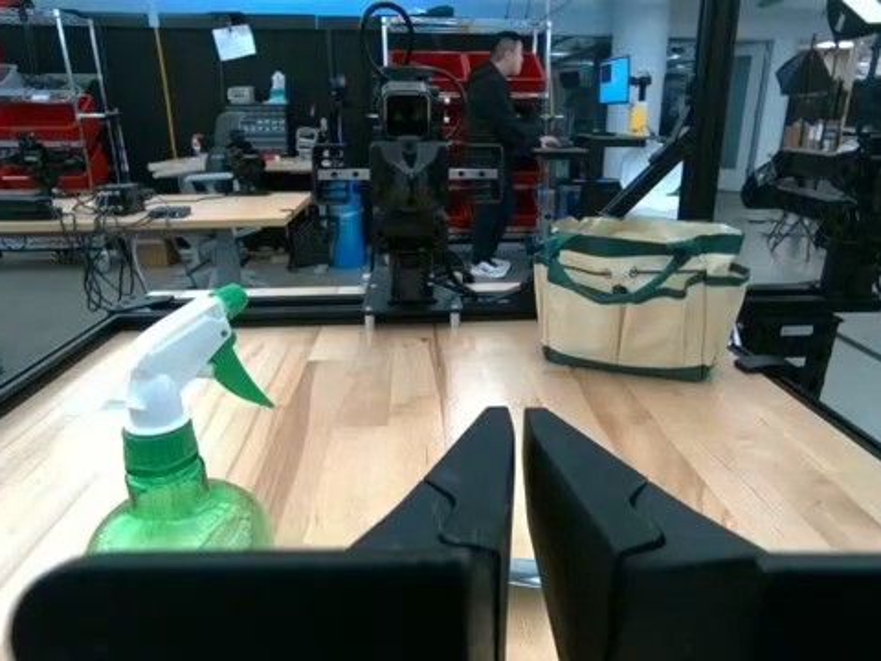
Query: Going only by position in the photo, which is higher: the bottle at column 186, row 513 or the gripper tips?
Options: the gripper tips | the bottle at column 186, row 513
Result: the gripper tips
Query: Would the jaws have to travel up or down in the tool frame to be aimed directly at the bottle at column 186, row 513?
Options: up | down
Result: down
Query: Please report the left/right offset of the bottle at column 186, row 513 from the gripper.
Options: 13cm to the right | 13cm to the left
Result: 13cm to the left
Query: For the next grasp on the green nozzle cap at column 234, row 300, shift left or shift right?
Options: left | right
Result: left
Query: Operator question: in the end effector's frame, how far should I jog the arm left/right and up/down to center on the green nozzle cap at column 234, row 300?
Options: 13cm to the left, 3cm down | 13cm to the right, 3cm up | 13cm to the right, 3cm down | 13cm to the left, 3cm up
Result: 13cm to the left, 3cm down
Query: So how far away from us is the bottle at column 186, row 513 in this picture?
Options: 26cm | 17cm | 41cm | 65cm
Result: 26cm
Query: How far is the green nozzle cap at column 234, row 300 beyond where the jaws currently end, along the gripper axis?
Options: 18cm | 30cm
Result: 18cm
